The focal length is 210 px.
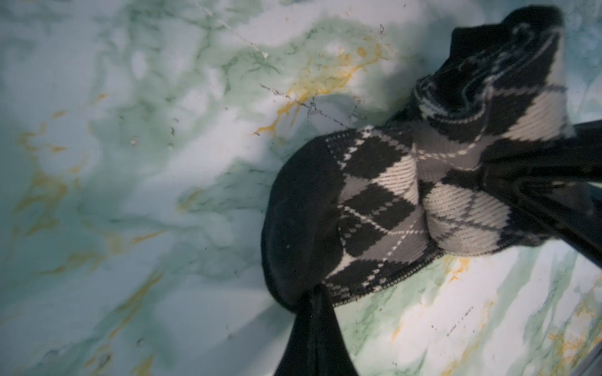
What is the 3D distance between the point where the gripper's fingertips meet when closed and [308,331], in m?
0.029

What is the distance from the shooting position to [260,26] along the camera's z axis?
3.36 inches

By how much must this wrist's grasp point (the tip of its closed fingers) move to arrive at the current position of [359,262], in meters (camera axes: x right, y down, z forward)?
(0.022, -0.014, 0.001)

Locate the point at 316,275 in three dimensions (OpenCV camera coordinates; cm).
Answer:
(0.1, 3.7, 8.2)

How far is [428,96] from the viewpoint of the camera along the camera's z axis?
0.085 m

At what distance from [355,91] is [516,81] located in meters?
0.059

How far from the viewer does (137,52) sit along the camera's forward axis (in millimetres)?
71

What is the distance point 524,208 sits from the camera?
0.092 m

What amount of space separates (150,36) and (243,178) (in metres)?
0.055

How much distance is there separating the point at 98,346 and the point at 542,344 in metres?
0.301

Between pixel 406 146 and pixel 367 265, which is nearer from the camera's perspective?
pixel 406 146

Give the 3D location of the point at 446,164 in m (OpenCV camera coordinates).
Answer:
(0.057, -0.004, 0.091)

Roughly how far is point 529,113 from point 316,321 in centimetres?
10.1

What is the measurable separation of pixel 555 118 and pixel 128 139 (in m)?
0.152

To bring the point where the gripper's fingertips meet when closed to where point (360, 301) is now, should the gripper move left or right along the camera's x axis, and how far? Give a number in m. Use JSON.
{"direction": "right", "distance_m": 0.025}

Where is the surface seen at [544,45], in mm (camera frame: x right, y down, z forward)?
(76, -39, 68)

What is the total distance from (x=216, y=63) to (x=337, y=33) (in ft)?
0.183

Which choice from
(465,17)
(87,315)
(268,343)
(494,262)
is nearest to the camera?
(87,315)

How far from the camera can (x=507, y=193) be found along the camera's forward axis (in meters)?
0.094

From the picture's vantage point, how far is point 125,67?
0.070 m

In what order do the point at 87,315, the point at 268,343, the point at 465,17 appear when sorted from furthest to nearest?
the point at 465,17
the point at 268,343
the point at 87,315

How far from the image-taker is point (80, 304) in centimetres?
6.9

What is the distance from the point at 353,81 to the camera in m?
0.102

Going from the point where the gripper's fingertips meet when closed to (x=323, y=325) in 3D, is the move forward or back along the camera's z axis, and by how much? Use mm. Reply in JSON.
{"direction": "back", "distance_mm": 26}

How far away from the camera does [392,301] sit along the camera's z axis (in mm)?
117

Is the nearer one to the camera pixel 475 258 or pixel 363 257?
pixel 363 257

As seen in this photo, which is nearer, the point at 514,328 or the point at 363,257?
the point at 363,257
